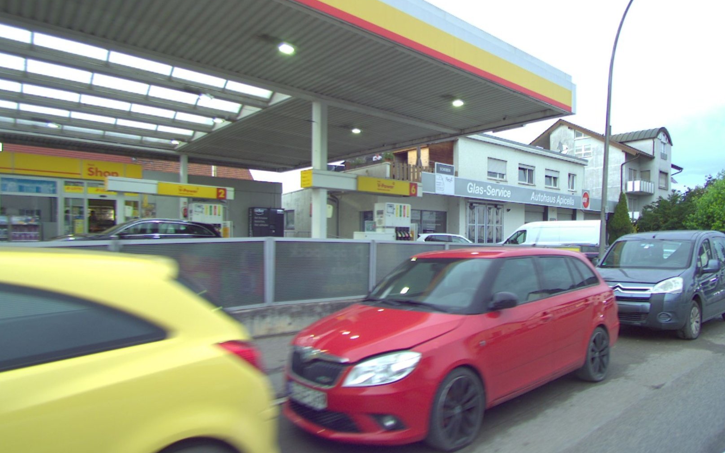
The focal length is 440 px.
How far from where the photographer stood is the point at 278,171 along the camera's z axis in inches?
1050

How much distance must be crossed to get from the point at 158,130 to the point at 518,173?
20767 mm

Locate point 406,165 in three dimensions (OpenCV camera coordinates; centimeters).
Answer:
(222, -292, 2219)

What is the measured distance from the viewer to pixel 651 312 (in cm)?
665

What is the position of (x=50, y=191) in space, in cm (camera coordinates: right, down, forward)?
(-1280, -138, 1864)

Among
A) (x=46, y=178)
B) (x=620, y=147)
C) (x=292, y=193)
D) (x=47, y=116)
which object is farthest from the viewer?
(x=620, y=147)

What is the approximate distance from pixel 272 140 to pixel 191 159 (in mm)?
6990

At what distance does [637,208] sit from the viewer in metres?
42.2

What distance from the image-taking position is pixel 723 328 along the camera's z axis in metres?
7.51

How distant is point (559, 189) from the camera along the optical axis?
31.4 meters

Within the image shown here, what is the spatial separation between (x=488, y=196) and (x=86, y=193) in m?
19.5

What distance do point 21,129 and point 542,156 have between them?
2820cm

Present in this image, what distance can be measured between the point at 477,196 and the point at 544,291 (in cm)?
2200

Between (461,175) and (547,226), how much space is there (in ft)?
17.3

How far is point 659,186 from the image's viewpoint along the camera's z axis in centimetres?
4204

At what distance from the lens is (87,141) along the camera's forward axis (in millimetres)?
18808

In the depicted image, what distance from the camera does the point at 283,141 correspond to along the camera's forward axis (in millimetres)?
19030

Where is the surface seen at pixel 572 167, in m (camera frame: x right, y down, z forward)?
(15.50, -4.19, 32.50)

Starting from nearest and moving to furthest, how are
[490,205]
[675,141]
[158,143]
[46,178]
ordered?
[46,178] → [158,143] → [490,205] → [675,141]

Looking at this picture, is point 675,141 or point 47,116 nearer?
point 47,116

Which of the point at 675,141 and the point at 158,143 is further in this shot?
the point at 675,141

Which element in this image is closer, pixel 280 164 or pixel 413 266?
pixel 413 266

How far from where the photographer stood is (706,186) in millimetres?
44890
